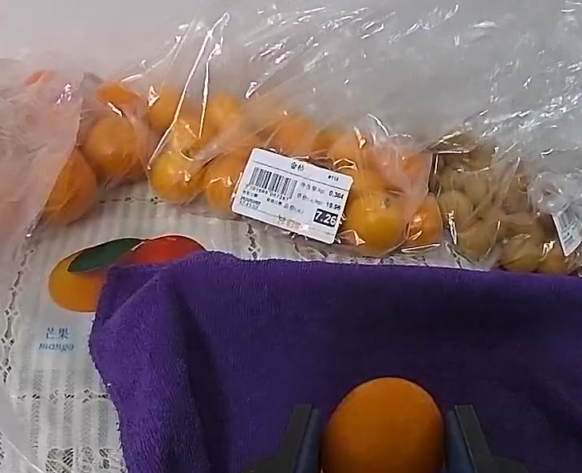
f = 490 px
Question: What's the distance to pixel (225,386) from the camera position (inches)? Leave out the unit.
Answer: 7.6

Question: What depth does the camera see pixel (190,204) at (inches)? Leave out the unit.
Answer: 10.6

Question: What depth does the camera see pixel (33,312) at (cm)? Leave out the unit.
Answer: 20.8

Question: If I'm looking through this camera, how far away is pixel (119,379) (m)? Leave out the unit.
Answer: 0.173

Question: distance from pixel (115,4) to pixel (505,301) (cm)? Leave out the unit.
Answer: 29.2

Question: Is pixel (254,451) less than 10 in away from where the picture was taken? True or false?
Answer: true

